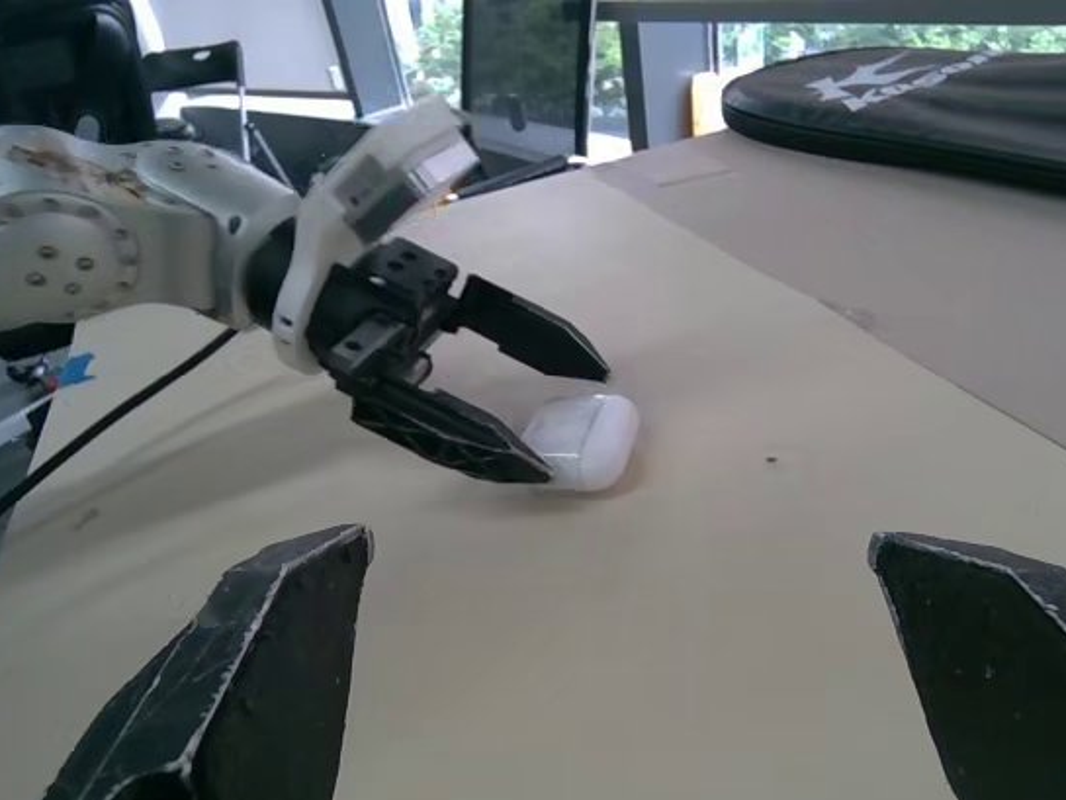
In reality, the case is 4.0 cm wide.
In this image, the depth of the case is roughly 28.6 cm.
